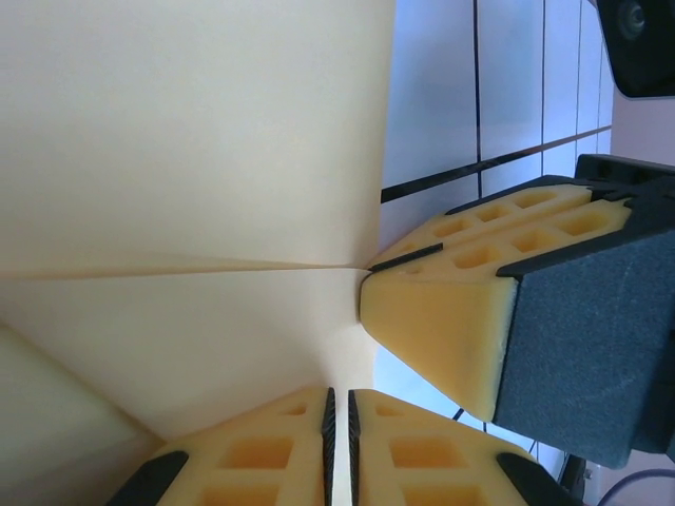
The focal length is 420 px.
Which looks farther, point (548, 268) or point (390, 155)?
point (390, 155)

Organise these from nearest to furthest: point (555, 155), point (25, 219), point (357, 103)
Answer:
point (25, 219), point (357, 103), point (555, 155)

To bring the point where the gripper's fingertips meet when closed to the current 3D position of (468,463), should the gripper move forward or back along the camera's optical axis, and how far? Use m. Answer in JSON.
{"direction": "back", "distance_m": 0.031}

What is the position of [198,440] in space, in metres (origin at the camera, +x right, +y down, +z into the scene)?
(-0.023, 0.031, 0.069)

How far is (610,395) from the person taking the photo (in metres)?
0.09

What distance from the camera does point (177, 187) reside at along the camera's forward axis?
2.72 inches

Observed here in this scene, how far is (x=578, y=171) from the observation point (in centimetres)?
14.4

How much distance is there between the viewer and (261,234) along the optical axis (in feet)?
0.28

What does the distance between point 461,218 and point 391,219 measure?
0.067ft

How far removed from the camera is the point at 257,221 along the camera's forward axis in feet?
0.27

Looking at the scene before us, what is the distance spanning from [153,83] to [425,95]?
0.09 meters

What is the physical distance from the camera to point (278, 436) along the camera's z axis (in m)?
0.07

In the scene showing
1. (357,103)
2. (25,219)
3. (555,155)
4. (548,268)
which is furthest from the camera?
(555,155)

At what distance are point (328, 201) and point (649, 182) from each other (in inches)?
3.14

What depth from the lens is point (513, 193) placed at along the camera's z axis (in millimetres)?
127

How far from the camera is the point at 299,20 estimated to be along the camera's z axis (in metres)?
0.09

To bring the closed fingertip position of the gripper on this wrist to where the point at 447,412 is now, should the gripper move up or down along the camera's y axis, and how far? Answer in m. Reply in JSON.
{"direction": "down", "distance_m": 0.030}

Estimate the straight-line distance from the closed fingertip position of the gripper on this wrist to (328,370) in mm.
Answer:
11

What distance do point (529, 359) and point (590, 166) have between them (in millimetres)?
87

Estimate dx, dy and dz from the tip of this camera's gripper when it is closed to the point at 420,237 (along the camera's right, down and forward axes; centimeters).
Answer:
(2.3, -3.9, 2.8)

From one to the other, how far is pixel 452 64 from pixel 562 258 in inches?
3.74

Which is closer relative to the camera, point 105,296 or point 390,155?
point 105,296

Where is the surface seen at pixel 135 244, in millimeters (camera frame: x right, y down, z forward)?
(-31, -2, 64)

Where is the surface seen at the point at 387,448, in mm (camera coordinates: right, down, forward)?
(8, 31, 66)

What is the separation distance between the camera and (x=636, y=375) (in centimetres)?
8.7

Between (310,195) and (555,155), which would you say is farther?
(555,155)

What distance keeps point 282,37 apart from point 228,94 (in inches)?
0.75
